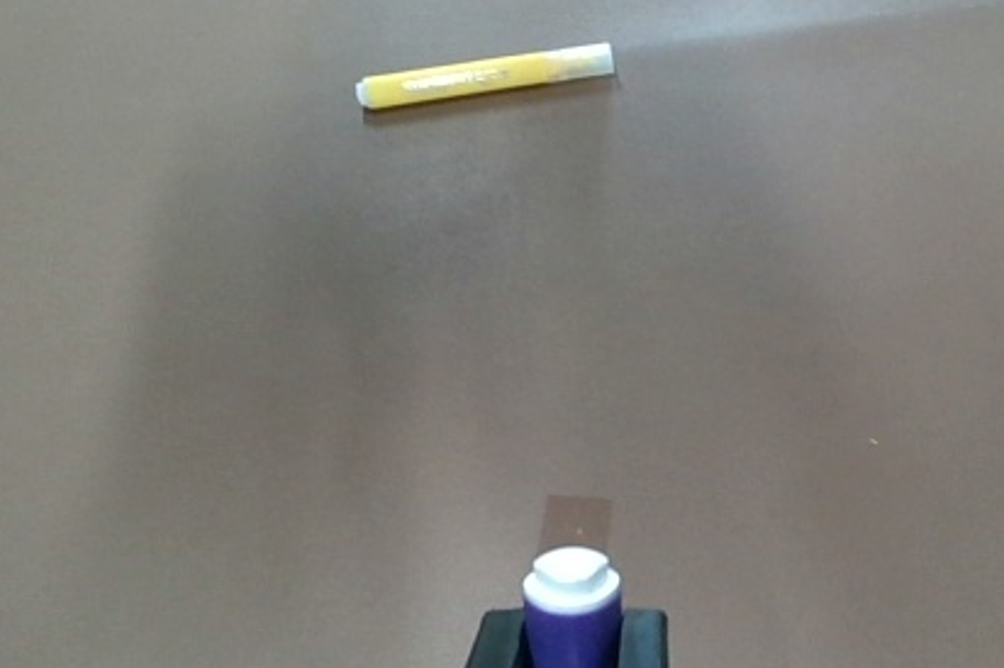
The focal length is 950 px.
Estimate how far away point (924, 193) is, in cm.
43.2
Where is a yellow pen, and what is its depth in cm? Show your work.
Location: (488, 79)
Opposite edges: (356, 96), (612, 60)
Size in the image = √((612 - 356)² + (96 - 60)²) = 259 px
Real size ≈ 13.4 cm
Distance = focal length × real size / size in the image = 950 × 13.4 / 259 = 49.2 cm
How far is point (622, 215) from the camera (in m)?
0.43
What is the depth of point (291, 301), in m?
0.41
